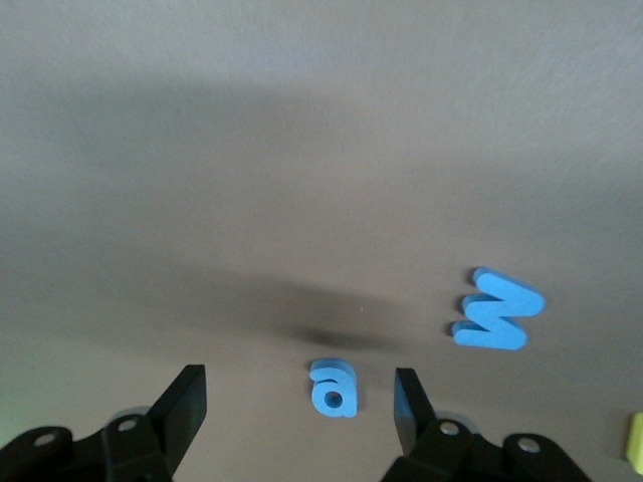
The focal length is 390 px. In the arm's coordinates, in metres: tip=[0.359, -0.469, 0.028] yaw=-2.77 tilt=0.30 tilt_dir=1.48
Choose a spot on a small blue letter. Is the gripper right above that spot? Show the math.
Small blue letter: at (334, 376)
Going straight down, the gripper lands at: (315, 338)
Gap right in the picture ≈ 0.010 m
Gap up in the picture ≈ -0.018 m
Picture right, in the arm's axes = (cos(yaw), sin(yaw)) = (cos(-2.77), sin(-2.77)) = (-0.932, -0.363)
Picture up, in the arm's axes = (-sin(yaw), cos(yaw)) = (0.363, -0.932)
Move = gap right × picture right + gap up × picture up = 0.010 × (-0.932, -0.363) + (-0.018) × (0.363, -0.932) = (-0.016, 0.013) m
New position = tip + move = (0.359, -0.469) + (-0.016, 0.013) = (0.343, -0.456) m
Distance to move = √((-0.016)² + 0.013²) = 0.021 m
Lined up (within 0.02 m)? 0.021 ≥ 0.02, so no
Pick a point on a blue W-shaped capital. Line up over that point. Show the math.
Blue W-shaped capital: at (507, 298)
Going straight down, the gripper lands at: (315, 338)
Gap right in the picture ≈ 0.088 m
Gap up in the picture ≈ 0.031 m
Picture right, in the arm's axes = (cos(yaw), sin(yaw)) = (cos(-2.77), sin(-2.77)) = (-0.932, -0.363)
Picture up, in the arm's axes = (-sin(yaw), cos(yaw)) = (0.363, -0.932)
Move = gap right × picture right + gap up × picture up = 0.088 × (-0.932, -0.363) + 0.031 × (0.363, -0.932) = (-0.071, -0.061) m
New position = tip + move = (0.359, -0.469) + (-0.071, -0.061) = (0.288, -0.530) m
Distance to move = √((-0.071)² + (-0.061)²) = 0.094 m
Already lined up (within 0.02 m)? 0.094 ≥ 0.02, so no
